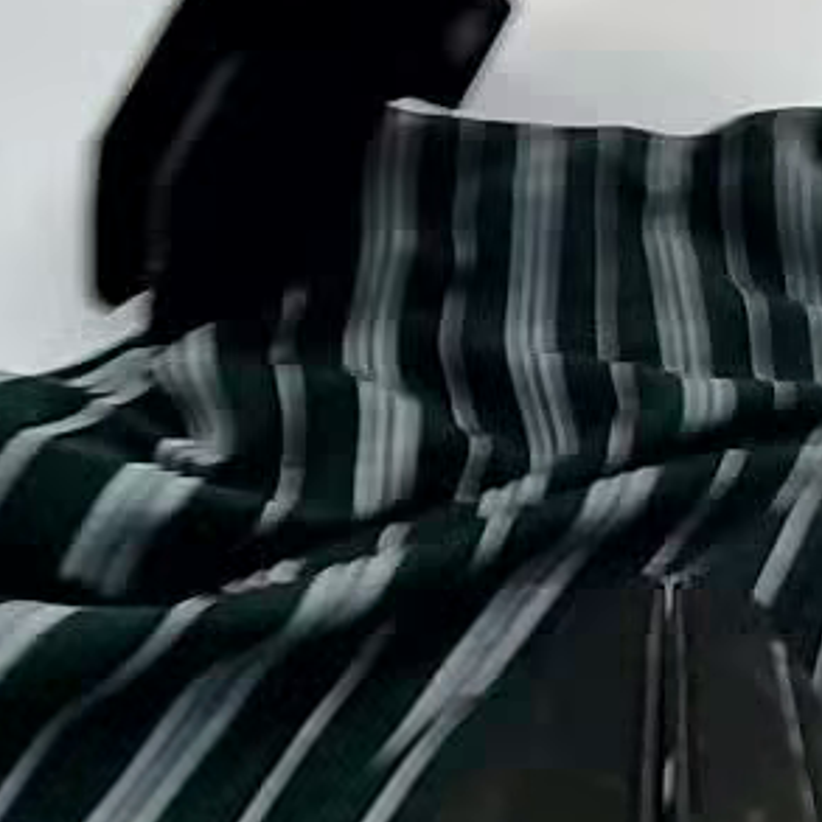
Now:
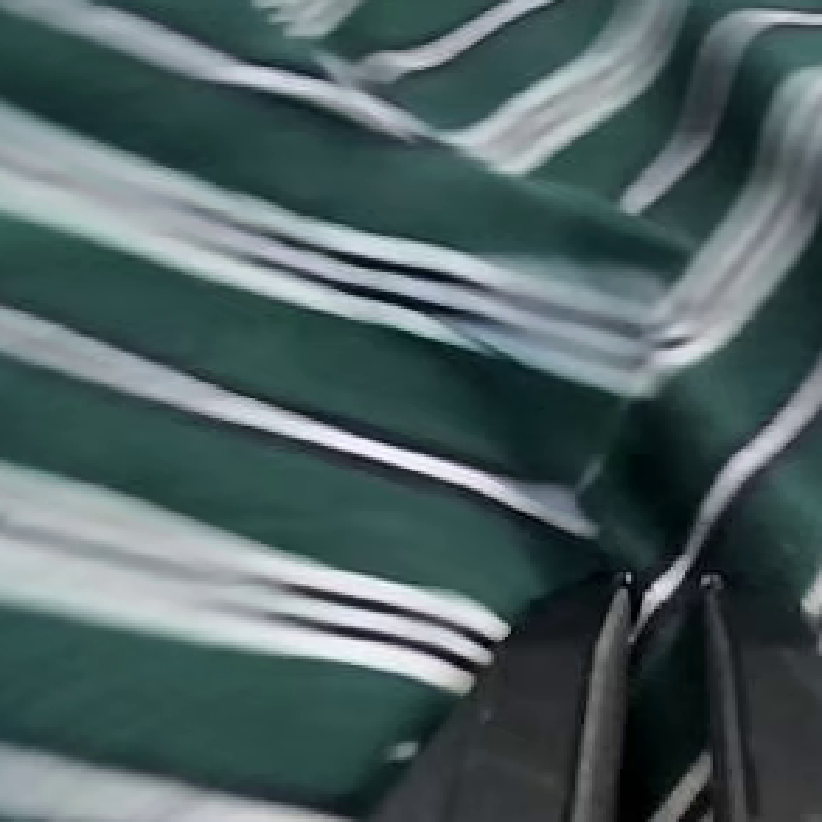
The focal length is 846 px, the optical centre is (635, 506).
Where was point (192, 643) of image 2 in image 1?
out of view
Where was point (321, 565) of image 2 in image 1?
out of view
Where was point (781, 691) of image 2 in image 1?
on the gripper
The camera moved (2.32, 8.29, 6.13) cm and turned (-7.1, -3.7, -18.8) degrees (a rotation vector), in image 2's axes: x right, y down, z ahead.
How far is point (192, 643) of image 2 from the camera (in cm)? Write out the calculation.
Match in image 1: out of view, so can't triangulate
Depth by eye: about 8.1 cm
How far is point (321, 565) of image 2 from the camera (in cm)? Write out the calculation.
Match in image 1: out of view, so can't triangulate
Depth by eye: about 8.7 cm
